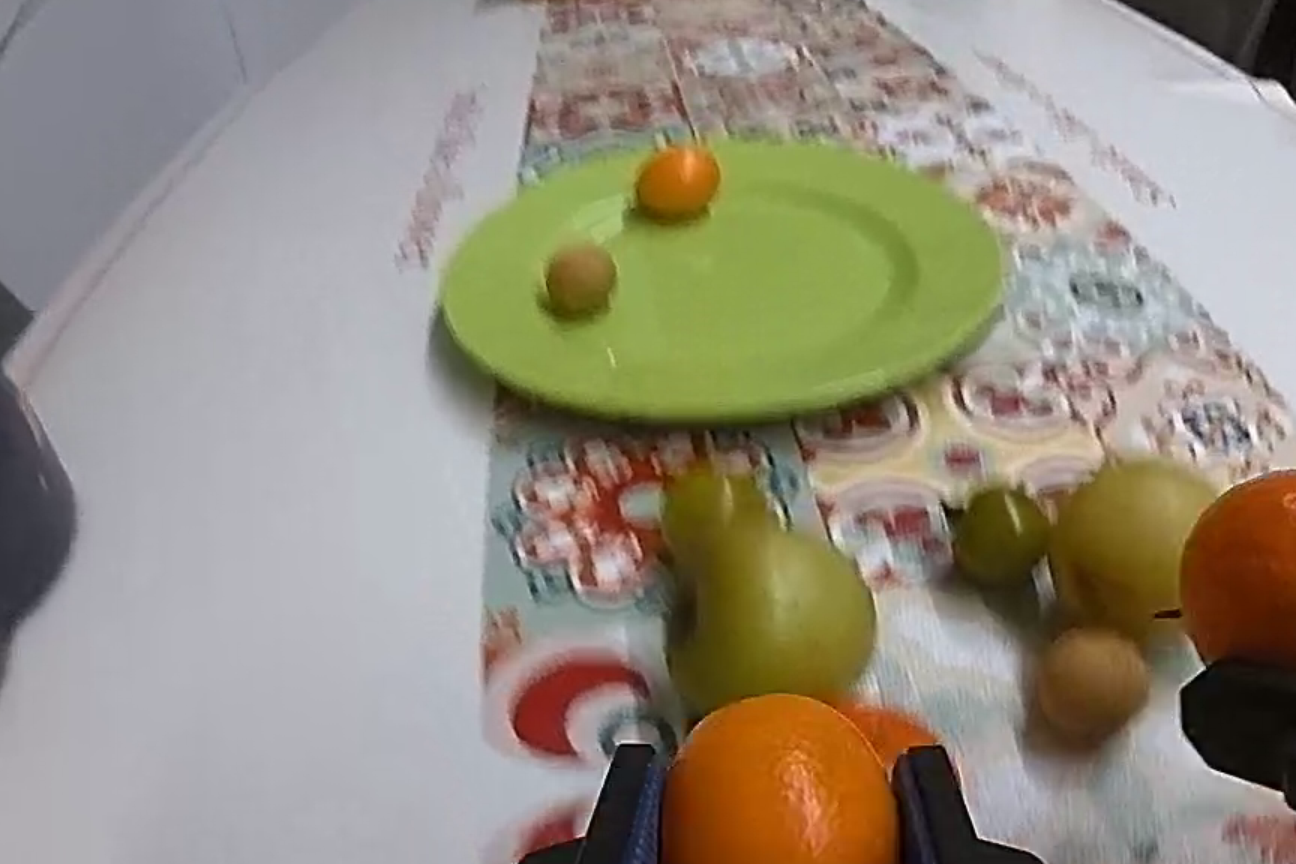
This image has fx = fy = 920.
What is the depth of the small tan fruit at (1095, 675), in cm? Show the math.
Physical size ≈ 2.8 cm
Opposite edges: (1052, 729), (1127, 636)
Size in pixels = sqrt((1127 - 1052)^2 + (729 - 636)^2) = 119 px
Depth = focal length * physical size / size in pixels = 920 * 2.8 / 119 = 21.6 cm
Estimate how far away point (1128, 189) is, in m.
0.440
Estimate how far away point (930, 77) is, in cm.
56.4
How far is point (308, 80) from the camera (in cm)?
65.3
